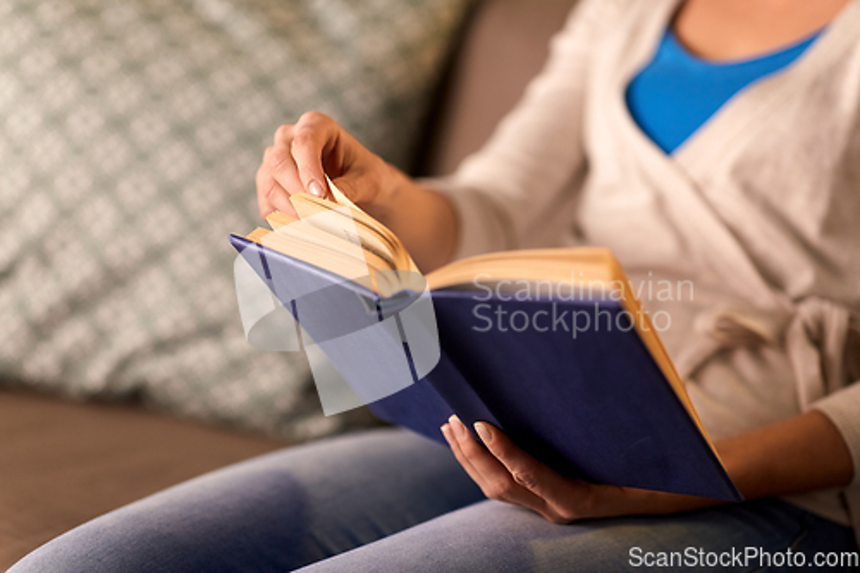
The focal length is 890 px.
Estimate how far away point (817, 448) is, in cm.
58.2
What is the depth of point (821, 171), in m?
0.66
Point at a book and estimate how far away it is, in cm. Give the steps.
Pixel: (492, 345)
Opposite edges: (234, 234), (740, 496)
Apparent size = sqrt((740 - 234)^2 + (496 - 234)^2) = 570 px
True size ≈ 29.0 cm
Depth = focal length * true size / apparent size = 890 * 29.0 / 570 = 45.3 cm
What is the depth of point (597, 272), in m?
0.40
